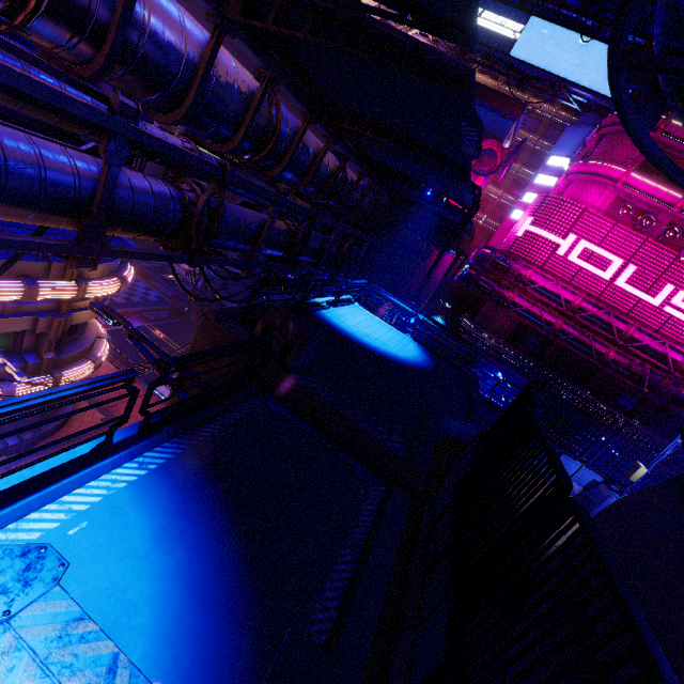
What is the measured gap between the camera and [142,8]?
4.96 m

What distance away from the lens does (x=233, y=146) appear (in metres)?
7.69

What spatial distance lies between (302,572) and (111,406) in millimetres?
21871

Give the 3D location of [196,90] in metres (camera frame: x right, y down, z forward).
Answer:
(-2.60, -4.49, 6.10)

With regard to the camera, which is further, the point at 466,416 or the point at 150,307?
the point at 150,307

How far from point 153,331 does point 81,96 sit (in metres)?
28.3

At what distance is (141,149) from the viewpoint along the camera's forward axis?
6.88m

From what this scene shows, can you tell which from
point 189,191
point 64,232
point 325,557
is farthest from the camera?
point 64,232

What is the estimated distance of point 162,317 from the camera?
110 feet

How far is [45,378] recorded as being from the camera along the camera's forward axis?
14.9 meters

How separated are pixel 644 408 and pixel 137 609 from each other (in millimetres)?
44409

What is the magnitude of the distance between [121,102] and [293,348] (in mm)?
4916

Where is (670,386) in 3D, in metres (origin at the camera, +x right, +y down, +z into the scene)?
(25.69, 3.47, 26.73)

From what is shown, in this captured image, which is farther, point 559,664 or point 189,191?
point 189,191

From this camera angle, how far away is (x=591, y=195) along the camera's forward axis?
32.9m

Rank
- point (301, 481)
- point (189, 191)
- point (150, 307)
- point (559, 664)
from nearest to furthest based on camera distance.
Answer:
point (559, 664) → point (301, 481) → point (189, 191) → point (150, 307)

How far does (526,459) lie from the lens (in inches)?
170

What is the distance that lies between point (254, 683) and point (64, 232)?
10994 millimetres

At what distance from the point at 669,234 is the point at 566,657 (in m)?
40.8

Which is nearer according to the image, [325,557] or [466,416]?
[325,557]

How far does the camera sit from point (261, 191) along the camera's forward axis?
9.05 meters

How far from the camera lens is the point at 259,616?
12.2ft

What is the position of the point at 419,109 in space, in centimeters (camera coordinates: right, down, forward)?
(142, -426, 626)
